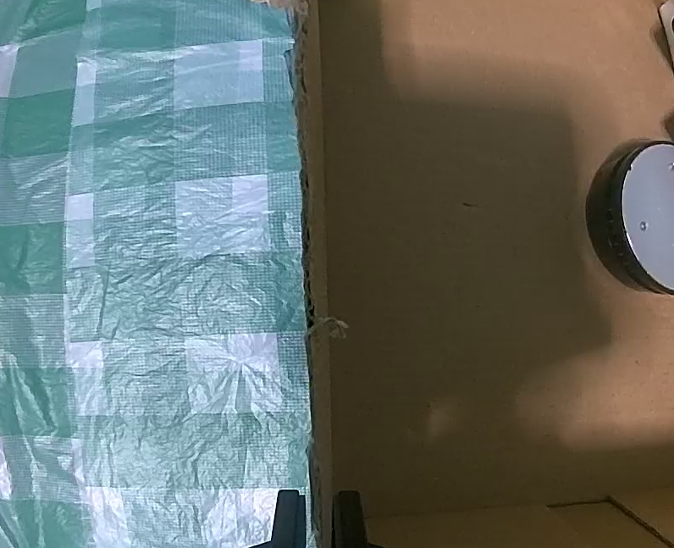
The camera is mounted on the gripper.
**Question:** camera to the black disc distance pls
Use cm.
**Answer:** 16.9

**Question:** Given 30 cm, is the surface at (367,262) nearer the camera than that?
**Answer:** yep

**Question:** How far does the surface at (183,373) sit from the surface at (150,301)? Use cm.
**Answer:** 3.1

